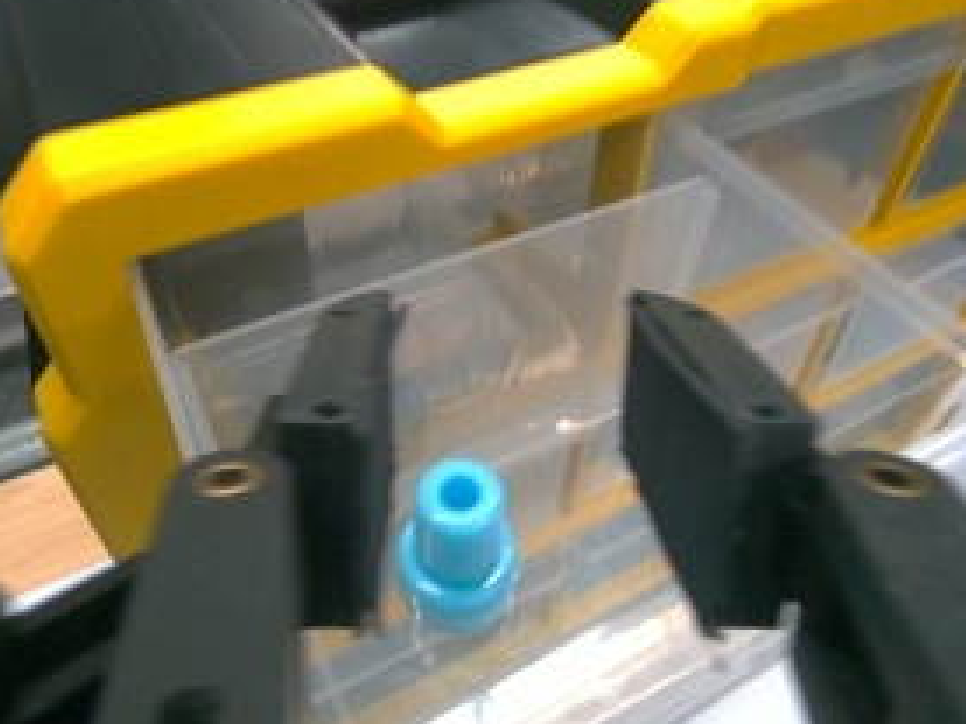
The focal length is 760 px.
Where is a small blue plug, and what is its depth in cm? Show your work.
Position in the image: (460, 547)
Opposite edges: (456, 459), (456, 631)
Size in pixels = 631 - 459 = 172 px
Real size ≈ 3.5 cm
Distance = focal length · real size / size in pixels = 760 · 3.5 / 172 = 15.5 cm
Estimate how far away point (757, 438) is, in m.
0.072
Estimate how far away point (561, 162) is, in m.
0.179
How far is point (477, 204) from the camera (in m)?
0.173
